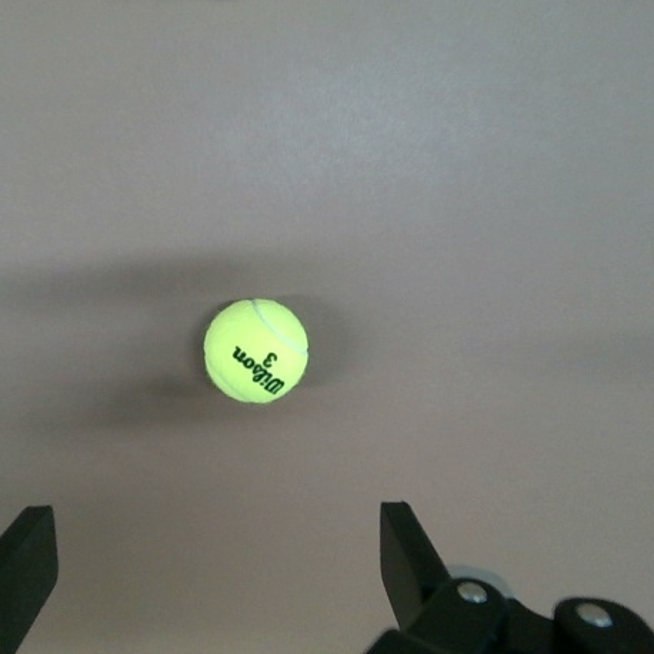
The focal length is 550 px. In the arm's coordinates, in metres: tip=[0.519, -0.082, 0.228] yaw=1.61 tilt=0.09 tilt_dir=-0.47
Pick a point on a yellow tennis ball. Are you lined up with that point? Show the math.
Yellow tennis ball: pixel (256, 343)
Spot straight below the gripper: (246, 355)
Error right in the image ~ 0.005 m
Error up in the image ~ 0.007 m
Image right, in the arm's axes = (cos(yaw), sin(yaw)) = (cos(1.61), sin(1.61)) = (-0.039, 0.999)
Image up, in the arm's axes = (-sin(yaw), cos(yaw)) = (-0.999, -0.039)
Move = error right * image right + error up * image up = 0.005 * (-0.039, 0.999) + 0.007 * (-0.999, -0.039) = (-0.007, 0.005) m
Target = tip + move = (0.519, -0.082) + (-0.007, 0.005) = (0.512, -0.077) m
Length of the move = sqrt((-0.007)**2 + 0.005**2) = 0.009 m
Lined up (within 0.02 m)? 0.009 < 0.02, so yes
